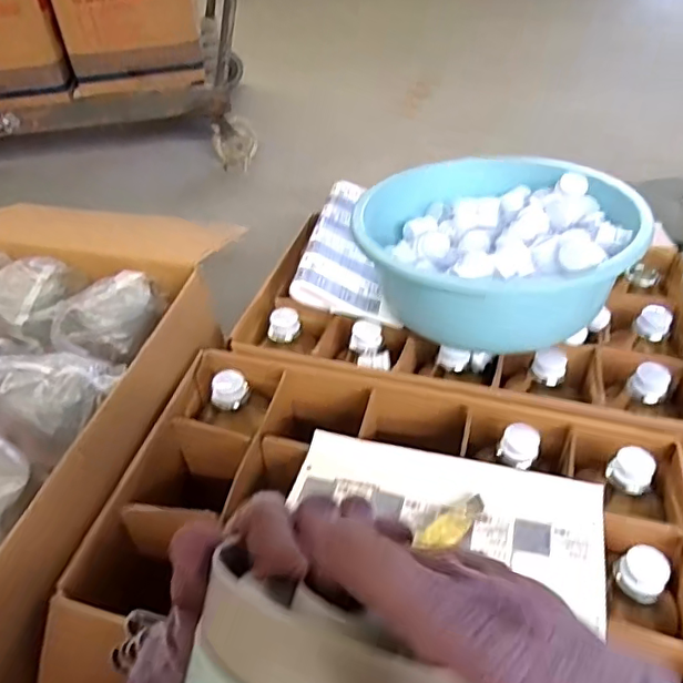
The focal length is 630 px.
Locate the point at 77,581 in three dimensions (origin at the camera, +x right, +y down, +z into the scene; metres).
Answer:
(-0.247, 0.224, 0.584)

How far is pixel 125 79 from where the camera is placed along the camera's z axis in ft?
5.781

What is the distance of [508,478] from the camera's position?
0.653m

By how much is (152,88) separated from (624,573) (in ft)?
5.672

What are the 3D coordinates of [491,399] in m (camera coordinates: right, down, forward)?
(0.178, 0.069, 0.742)

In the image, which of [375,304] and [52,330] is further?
[375,304]

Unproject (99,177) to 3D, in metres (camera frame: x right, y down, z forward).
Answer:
(-0.778, -0.525, 2.011)

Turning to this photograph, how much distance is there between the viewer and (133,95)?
5.874 feet

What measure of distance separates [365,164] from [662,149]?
922 millimetres

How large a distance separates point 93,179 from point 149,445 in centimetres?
155.9

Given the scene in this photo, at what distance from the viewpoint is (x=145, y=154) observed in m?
1.983

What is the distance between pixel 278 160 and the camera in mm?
2013

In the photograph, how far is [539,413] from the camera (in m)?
0.733

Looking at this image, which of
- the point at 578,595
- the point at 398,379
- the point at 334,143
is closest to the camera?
the point at 578,595

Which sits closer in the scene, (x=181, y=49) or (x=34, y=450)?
(x=34, y=450)

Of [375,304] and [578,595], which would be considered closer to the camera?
[578,595]

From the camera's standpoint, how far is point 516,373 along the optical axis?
0.852 meters

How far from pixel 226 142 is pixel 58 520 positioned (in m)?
1.451

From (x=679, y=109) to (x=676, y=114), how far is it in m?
0.014

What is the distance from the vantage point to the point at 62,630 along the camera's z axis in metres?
0.571

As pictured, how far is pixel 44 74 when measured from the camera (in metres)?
1.667

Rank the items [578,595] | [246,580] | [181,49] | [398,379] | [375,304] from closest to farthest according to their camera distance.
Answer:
[246,580] → [578,595] → [398,379] → [375,304] → [181,49]

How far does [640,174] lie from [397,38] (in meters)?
1.192
